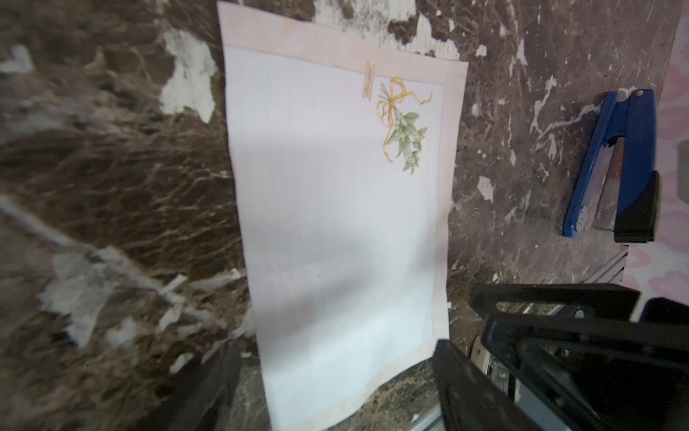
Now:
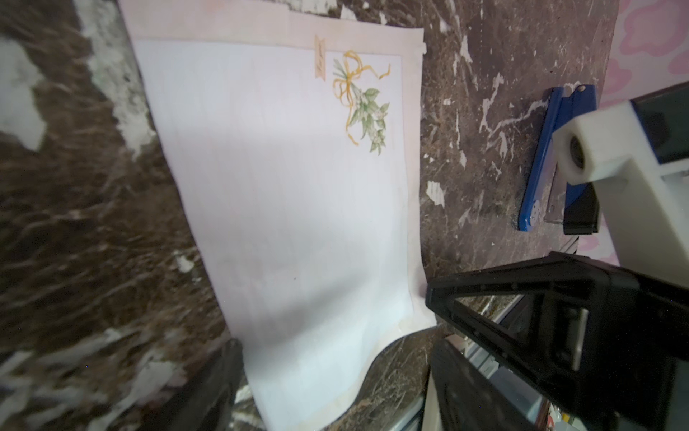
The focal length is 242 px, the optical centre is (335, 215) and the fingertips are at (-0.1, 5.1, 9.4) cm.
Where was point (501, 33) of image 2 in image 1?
[556, 37]
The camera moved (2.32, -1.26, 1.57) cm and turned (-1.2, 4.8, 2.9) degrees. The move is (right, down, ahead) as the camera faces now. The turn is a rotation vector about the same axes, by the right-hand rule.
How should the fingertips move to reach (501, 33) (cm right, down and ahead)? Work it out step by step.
In image 1: (556, 37)
Lens distortion: small
Corrected for the turn = (556, 37) rotated by (1.2, -4.8, -2.9) degrees = (516, 31)
Shift in x = 516 - 501 = 15 px
Pixels from centre = 516 - 335 = 181 px
Depth = (focal length · move right - pixels from centre · move ahead) / shift = (242 · 2.32 - 181 · 1.57) / 15 = (561.44 - 284.17) / 15 = 277.27 / 15 = 18.5 cm
Right of the camera ≈ 12.8 cm
Down from the camera ≈ -13.0 cm
From the fingertips = (right, down, depth) - fingertips = (12.8, -13.0, 18.5) - (-0.1, 5.1, 9.4) = (12.9, -18.1, 9.1) cm
Between the fingers? no
